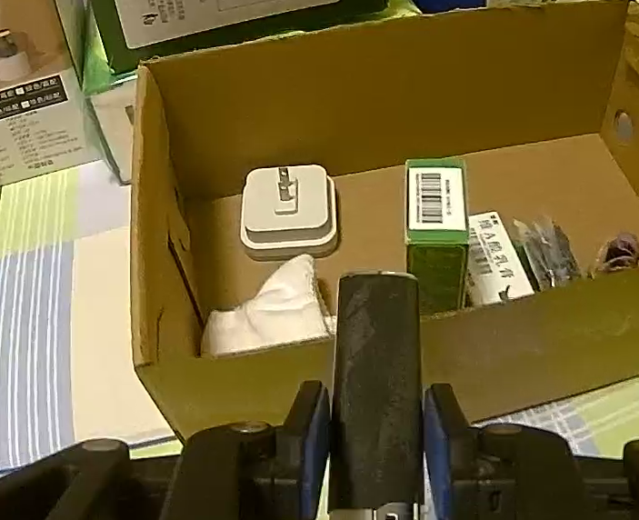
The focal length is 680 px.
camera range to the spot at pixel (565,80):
46.2 cm
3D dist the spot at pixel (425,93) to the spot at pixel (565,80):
10.8 cm
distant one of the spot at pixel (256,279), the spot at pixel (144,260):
The spot at pixel (256,279)
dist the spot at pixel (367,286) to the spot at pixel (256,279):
27.5 cm
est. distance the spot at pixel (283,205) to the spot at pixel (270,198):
1.3 cm
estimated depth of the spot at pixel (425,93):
45.3 cm
